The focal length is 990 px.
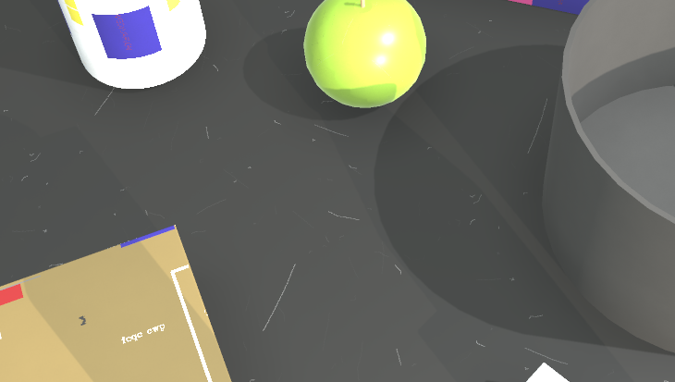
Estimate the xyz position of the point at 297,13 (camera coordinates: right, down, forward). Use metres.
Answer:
(-0.028, -0.123, 0.691)

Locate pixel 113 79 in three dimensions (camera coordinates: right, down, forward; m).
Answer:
(-0.146, -0.073, 0.647)

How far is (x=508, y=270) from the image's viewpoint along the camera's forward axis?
566 millimetres

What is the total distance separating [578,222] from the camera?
515 millimetres

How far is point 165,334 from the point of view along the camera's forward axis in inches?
19.45

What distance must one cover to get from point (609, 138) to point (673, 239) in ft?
0.549

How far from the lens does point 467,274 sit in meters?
0.566

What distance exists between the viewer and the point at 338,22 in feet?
1.938

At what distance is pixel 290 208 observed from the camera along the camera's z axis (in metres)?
0.599

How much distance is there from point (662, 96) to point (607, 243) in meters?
0.170

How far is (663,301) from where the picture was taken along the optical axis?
1.629ft

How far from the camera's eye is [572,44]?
513 millimetres

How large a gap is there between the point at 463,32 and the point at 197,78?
182 millimetres

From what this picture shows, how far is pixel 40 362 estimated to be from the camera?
0.490 metres

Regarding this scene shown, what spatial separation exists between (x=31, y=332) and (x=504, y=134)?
1.000 feet

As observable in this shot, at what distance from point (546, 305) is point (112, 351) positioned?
237mm

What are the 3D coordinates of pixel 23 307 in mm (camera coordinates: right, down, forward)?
(-160, 59, 508)
